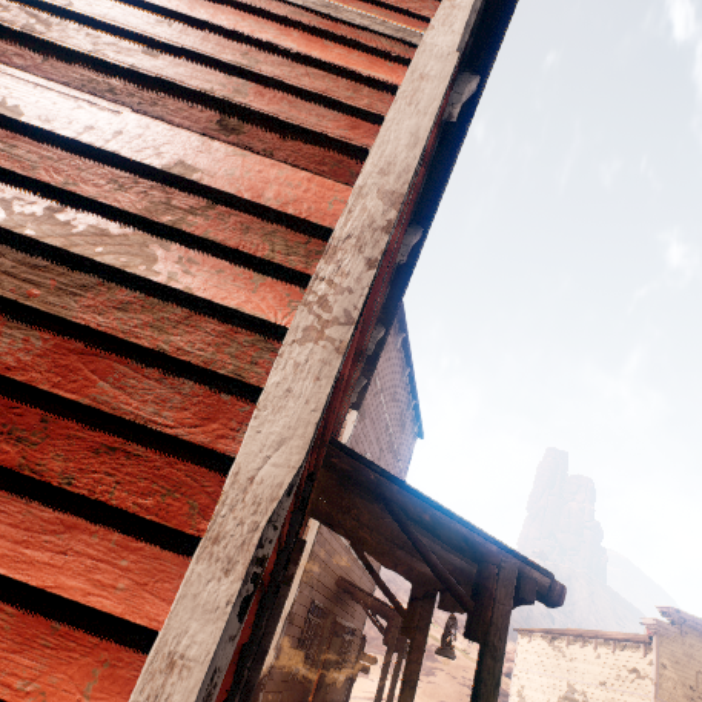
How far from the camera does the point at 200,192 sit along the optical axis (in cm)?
174

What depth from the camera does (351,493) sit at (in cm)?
516

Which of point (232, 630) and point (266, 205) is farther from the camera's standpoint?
point (266, 205)

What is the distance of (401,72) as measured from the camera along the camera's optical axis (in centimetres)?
223

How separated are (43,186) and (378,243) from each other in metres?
1.11

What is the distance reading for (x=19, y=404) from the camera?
1.27m

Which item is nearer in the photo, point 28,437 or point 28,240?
point 28,437

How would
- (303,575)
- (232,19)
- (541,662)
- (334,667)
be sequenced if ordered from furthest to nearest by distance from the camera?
(541,662), (334,667), (303,575), (232,19)

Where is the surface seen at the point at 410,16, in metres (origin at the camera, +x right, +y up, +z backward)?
(0.28, 1.56, -2.47)

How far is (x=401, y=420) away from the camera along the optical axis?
667 inches

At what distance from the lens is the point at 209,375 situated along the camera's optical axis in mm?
1388

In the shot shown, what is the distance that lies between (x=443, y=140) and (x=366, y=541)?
4.53 metres

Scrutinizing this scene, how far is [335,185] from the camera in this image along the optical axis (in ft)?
5.98

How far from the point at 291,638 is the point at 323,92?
1070 centimetres

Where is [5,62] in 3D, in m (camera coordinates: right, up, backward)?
(-1.29, 1.06, -1.93)

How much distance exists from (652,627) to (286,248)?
88.1 feet

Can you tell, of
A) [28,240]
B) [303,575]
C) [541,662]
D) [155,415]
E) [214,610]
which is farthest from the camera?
[541,662]

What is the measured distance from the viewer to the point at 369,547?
593 centimetres

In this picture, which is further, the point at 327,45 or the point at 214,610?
the point at 327,45

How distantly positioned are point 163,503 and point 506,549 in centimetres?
381

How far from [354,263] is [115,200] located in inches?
31.5

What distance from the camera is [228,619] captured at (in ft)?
3.50

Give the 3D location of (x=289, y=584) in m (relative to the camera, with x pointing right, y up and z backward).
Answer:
(-0.52, -1.96, -3.95)
